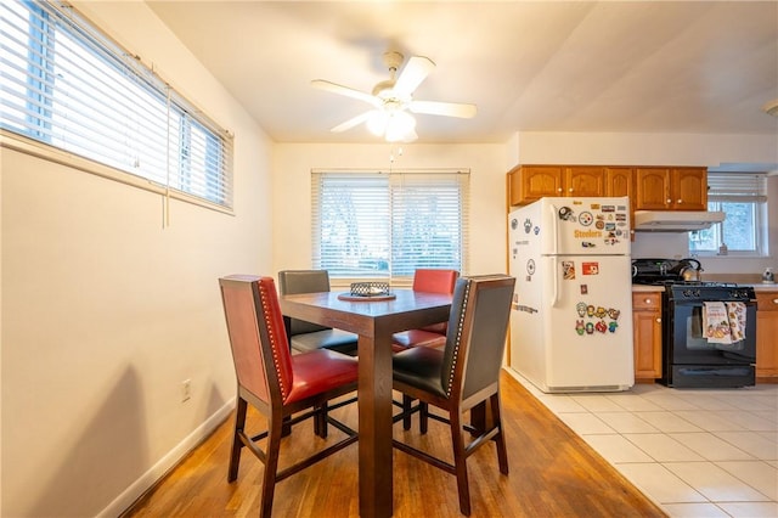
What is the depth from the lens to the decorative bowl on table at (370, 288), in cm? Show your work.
Edges: (350, 289), (390, 289)
Actual size across the line of sight ≈ 25.9 cm
Apparent size = 390 - 350 = 40 px
Focal length ≈ 310 px
Depth = focal length · actual size / apparent size = 310 · 25.9 / 40 = 200.7 cm
